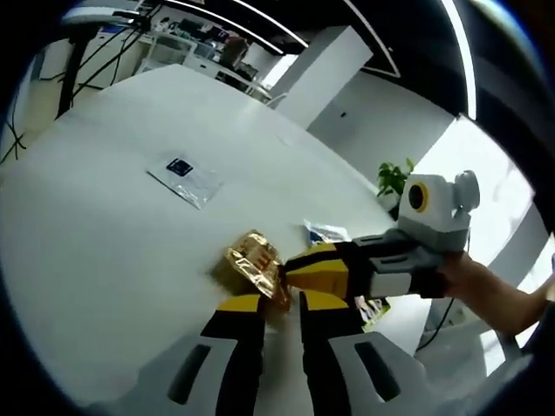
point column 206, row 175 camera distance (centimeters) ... 18
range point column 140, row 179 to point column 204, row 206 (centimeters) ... 6
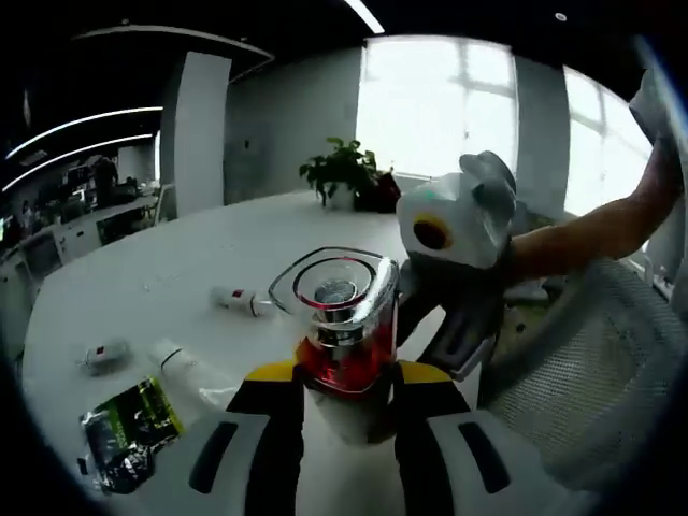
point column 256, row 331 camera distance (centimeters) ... 29
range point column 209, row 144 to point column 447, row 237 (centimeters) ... 306
